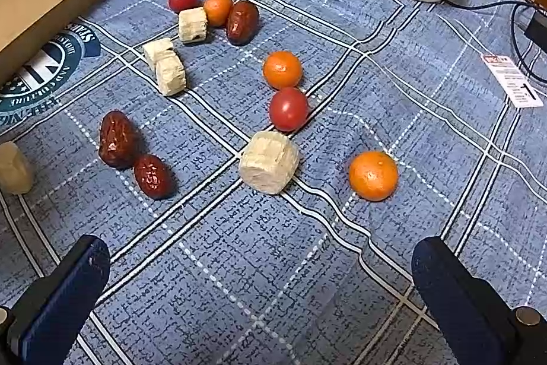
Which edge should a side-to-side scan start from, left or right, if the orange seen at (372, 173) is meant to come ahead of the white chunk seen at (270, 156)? Right
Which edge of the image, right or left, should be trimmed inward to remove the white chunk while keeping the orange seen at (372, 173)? Left
